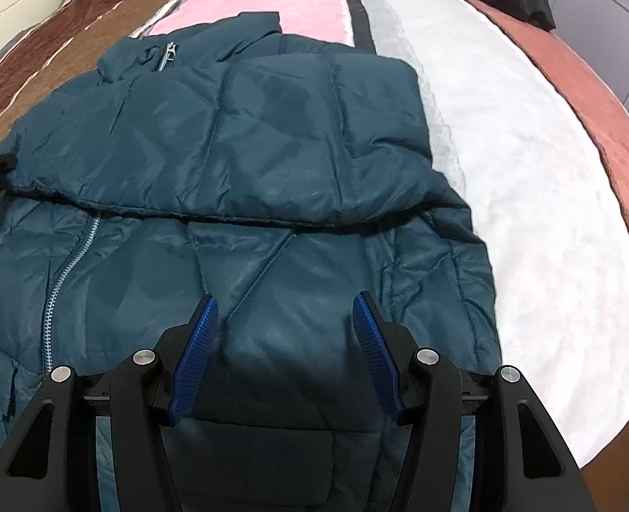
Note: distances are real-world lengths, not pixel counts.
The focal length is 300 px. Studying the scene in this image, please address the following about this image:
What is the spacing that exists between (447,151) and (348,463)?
8.63 inches

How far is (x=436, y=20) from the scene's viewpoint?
0.328 metres

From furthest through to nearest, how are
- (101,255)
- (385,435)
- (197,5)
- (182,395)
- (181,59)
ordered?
1. (197,5)
2. (181,59)
3. (101,255)
4. (385,435)
5. (182,395)

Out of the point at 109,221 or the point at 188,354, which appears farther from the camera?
the point at 109,221

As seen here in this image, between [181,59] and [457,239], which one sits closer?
[457,239]

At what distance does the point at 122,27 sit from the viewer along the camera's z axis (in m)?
0.354

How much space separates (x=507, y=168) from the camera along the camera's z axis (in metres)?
0.201

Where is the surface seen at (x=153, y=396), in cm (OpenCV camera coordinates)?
(-4.0, 3.8, 6.3)

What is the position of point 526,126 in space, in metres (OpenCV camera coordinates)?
(0.217, -0.120, 0.222)

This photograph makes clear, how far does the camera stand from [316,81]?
18.0 centimetres

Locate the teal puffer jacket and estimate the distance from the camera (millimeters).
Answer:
[239, 188], 148 millimeters

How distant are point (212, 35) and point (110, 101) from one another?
145mm

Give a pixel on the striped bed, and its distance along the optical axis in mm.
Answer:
[533,188], 193 mm

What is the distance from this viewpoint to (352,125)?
165mm

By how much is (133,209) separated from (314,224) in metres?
0.107

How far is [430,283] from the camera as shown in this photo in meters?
0.147

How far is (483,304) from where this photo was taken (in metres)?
0.142

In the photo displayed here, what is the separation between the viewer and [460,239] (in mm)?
161

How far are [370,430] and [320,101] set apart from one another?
0.614 ft
